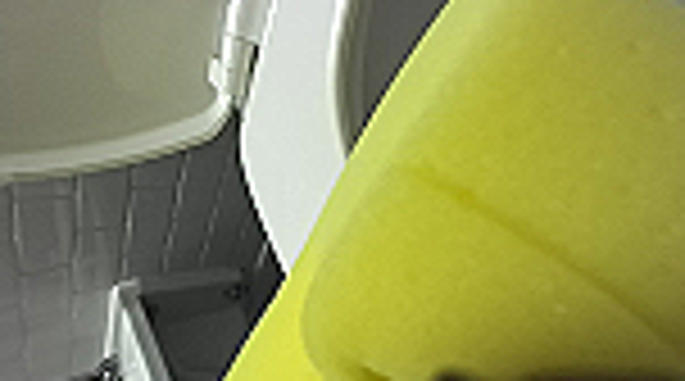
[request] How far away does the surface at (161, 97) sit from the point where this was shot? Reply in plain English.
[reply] In this image, the depth of the surface at (161, 97) is roughly 27.8 cm.
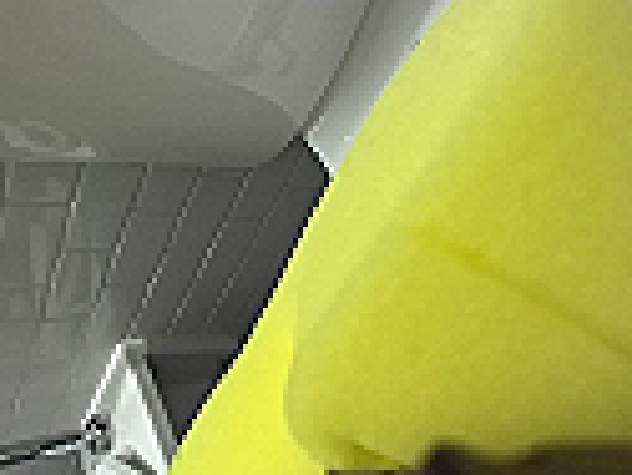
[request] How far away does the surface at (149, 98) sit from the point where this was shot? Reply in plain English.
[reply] In this image, the depth of the surface at (149, 98) is roughly 34.2 cm.
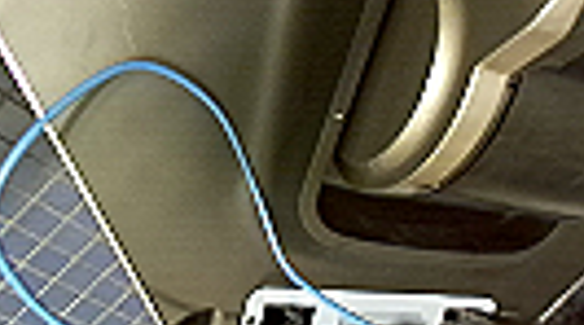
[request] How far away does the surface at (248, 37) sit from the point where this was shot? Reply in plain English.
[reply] In this image, the depth of the surface at (248, 37) is roughly 21.1 cm.
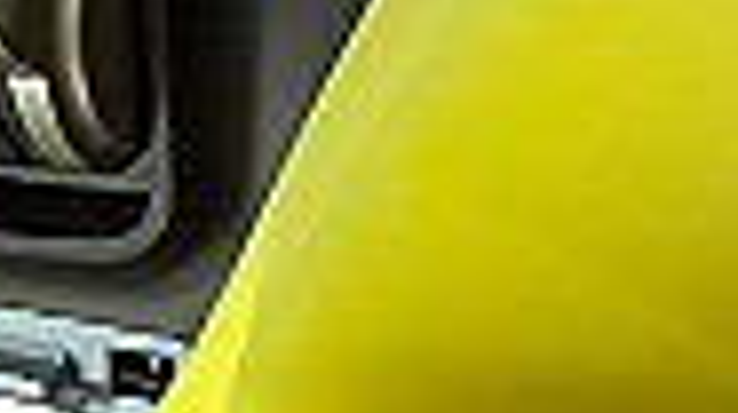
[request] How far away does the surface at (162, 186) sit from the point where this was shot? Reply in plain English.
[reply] In this image, the depth of the surface at (162, 186) is roughly 31.2 cm.
